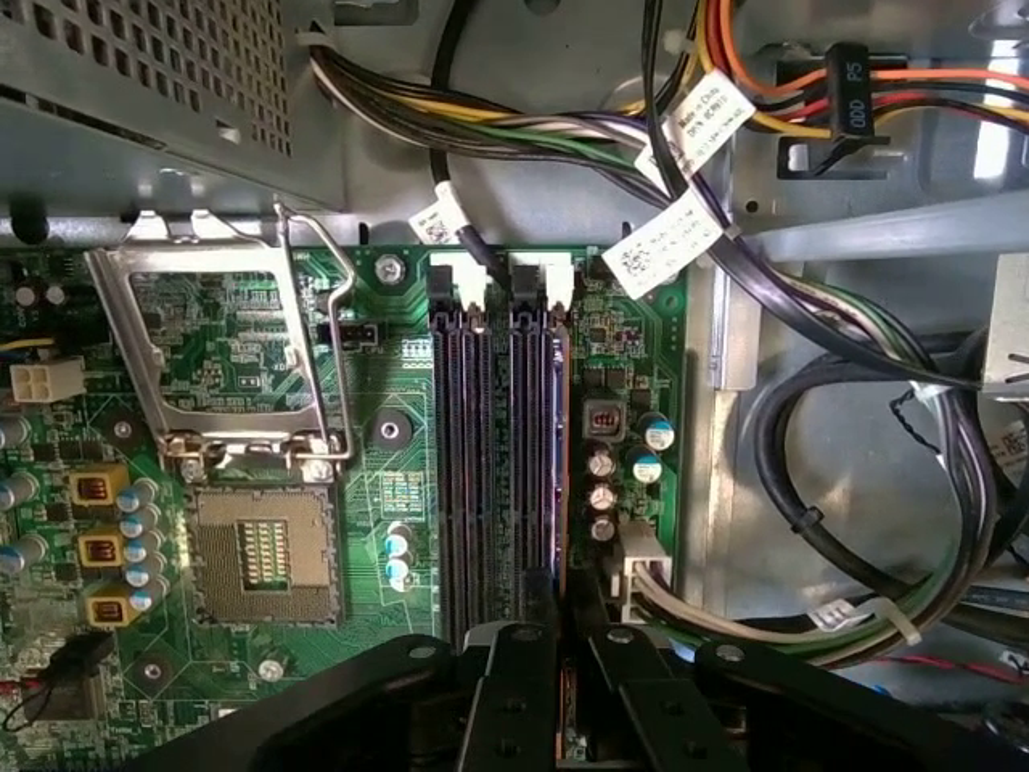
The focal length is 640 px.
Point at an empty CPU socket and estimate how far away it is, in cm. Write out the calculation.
Pixel: (259, 555)
Edge pixels: (193, 556), (335, 556)
Size in the image = 335 − 193 = 142 px
Real size ≈ 4.1 cm
Depth = focal length × real size ÷ size in the image = 640 × 4.1 ÷ 142 = 18.5 cm
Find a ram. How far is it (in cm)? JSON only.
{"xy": [563, 484], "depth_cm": 16.2}
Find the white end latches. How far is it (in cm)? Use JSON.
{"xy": [459, 282], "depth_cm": 15.0}
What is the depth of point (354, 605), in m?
0.18
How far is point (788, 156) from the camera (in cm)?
16.3
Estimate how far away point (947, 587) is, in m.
0.13
